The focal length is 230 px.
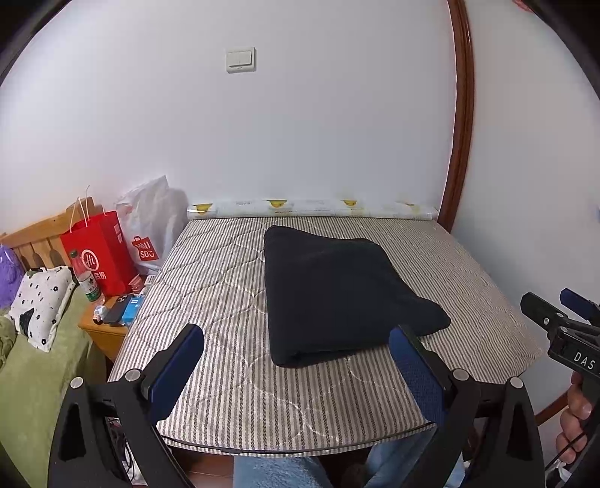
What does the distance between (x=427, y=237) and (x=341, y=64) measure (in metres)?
0.598

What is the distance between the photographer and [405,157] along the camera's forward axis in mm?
682

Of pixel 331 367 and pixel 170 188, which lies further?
pixel 170 188

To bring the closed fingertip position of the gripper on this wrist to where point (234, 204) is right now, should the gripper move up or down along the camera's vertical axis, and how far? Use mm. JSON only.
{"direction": "up", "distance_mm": 193}

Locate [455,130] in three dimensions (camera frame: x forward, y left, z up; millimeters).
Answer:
(612, -603, 473)

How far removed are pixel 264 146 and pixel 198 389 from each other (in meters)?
0.640

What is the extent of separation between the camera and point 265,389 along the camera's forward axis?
0.875ft

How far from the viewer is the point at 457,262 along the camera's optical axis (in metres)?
0.516

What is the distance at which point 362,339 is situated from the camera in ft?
0.880

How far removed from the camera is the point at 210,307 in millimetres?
394

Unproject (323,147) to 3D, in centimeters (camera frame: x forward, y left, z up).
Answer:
(65.2, -8.5, 33.4)

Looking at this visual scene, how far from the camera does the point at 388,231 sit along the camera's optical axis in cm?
63.9

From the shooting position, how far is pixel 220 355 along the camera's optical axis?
309mm

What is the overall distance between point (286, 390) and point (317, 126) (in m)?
0.673

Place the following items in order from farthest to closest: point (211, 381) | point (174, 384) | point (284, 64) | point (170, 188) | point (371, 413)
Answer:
1. point (170, 188)
2. point (284, 64)
3. point (211, 381)
4. point (371, 413)
5. point (174, 384)

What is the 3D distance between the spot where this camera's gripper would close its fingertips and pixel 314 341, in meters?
0.144

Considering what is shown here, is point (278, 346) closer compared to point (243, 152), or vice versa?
point (278, 346)

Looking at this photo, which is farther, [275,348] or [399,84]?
[399,84]

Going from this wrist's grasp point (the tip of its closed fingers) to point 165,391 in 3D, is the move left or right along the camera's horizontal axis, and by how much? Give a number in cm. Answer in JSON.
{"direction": "left", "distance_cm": 4.9}

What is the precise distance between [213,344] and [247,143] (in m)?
0.565

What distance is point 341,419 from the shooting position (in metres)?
0.229

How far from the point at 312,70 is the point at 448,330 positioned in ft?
2.442

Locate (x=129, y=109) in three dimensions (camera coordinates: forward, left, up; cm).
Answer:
(48.8, 55.4, 48.5)

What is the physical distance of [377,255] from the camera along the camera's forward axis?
0.427m

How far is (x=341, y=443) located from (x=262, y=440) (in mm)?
95

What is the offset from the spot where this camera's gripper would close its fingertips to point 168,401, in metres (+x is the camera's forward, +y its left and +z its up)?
(-0.067, 0.049, -0.021)

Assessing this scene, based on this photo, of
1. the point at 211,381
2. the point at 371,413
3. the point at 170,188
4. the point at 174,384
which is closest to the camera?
the point at 174,384
